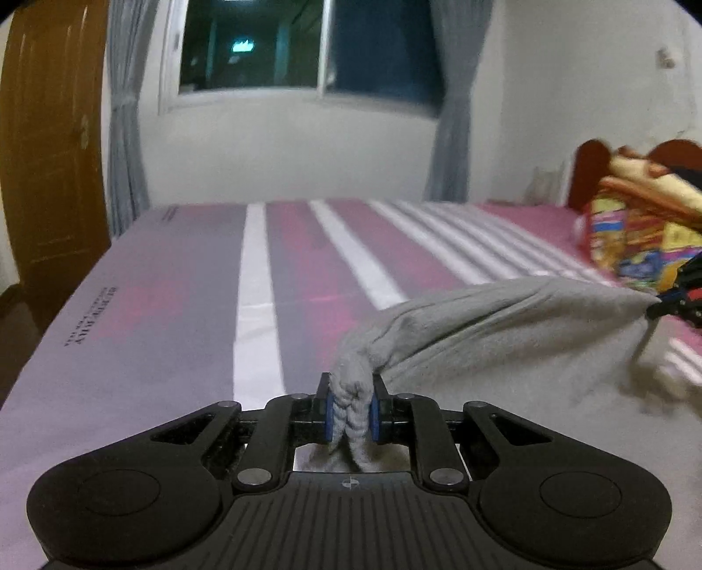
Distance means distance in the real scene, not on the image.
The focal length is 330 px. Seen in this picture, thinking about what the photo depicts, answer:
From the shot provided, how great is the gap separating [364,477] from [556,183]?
6.291ft

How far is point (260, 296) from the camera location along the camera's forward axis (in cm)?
48.4

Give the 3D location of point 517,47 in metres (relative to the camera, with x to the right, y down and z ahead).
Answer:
(1.093, -1.686, 1.466)

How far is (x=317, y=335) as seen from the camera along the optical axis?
1.352 ft

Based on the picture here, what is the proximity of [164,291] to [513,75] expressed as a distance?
7.619ft

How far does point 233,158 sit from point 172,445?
175.2cm

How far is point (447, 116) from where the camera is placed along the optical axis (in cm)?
172.6

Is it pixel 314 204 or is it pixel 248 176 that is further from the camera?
pixel 248 176

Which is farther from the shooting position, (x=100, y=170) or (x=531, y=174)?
(x=531, y=174)

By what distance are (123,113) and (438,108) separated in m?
1.798

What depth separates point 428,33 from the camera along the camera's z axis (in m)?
1.522

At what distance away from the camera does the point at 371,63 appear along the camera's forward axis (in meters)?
1.562

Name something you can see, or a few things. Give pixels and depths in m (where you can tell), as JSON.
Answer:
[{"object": "dark window", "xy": [303, 44]}, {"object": "brown wooden door", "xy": [48, 132]}, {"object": "bed", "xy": [176, 285], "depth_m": 0.491}]

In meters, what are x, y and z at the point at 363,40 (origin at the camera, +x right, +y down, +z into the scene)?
(0.063, -1.527, 1.474)

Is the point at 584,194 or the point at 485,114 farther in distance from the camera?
the point at 485,114

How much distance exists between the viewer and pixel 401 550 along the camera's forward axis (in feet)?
0.136

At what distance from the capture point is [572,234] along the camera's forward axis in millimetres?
949

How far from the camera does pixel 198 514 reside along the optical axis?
45 millimetres
